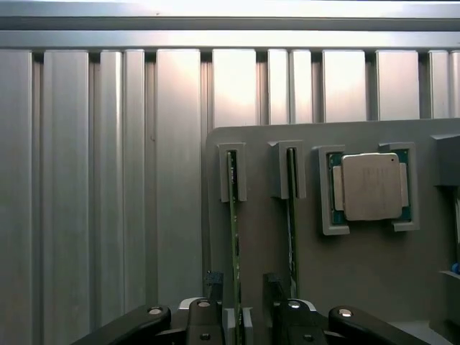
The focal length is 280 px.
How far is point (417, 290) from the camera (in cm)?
19.5
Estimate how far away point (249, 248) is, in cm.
19.1
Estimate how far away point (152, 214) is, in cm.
19.9
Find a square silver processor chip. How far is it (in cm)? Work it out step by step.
Position in the image: (371, 176)
Edges: (370, 153), (373, 220)
Span in pixels = sqrt((373 - 370)^2 + (220 - 153)^2) = 67 px
Actual span ≈ 4.3 cm
Depth = focal length * actual span / span in pixels = 280 * 4.3 / 67 = 18.0 cm
